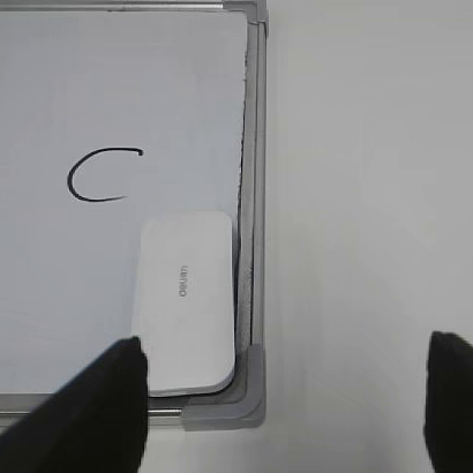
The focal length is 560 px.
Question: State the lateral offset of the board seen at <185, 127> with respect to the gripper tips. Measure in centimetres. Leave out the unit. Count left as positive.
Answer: 7.8

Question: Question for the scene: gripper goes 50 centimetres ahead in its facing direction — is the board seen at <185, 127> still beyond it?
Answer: no

